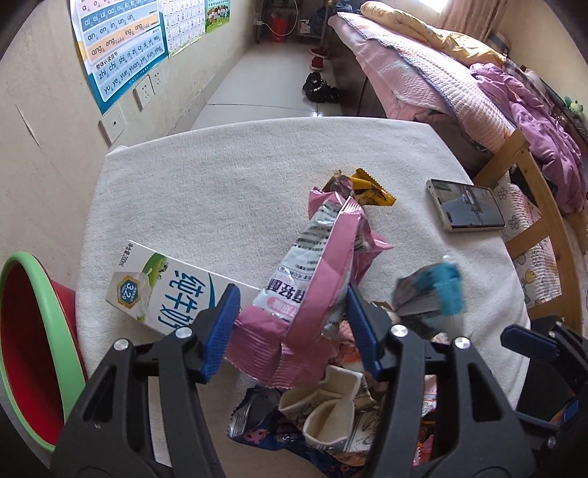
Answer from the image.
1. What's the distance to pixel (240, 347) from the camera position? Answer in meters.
0.097 m
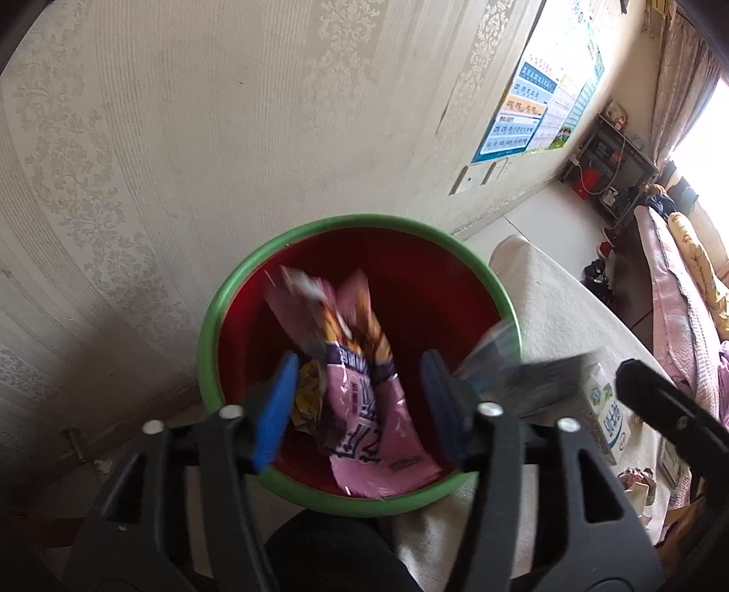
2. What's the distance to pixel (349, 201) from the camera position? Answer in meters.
0.405 m
